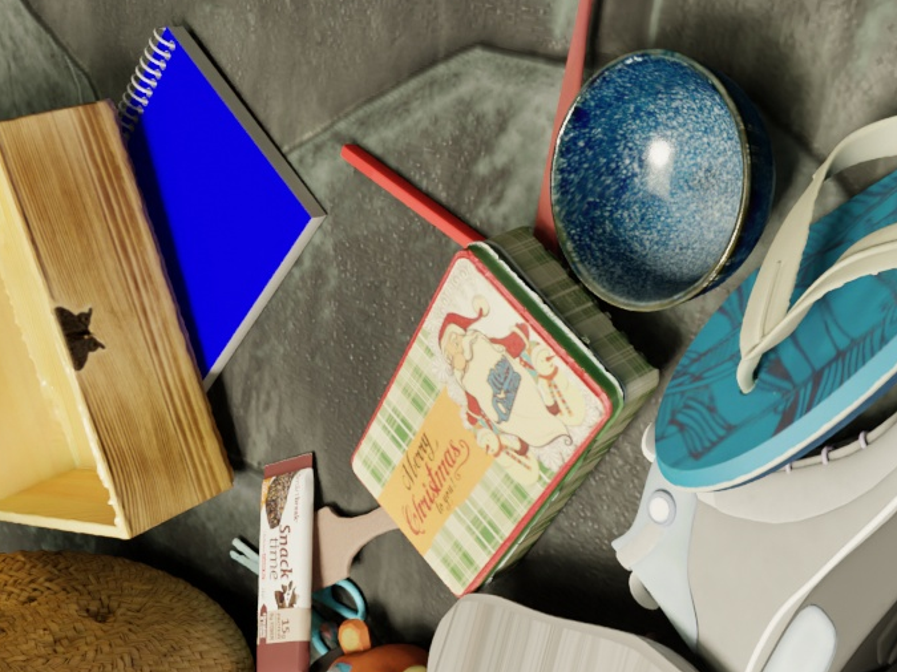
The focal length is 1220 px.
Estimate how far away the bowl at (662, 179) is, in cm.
55.5
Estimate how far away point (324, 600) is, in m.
0.845
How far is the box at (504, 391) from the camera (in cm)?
65.7
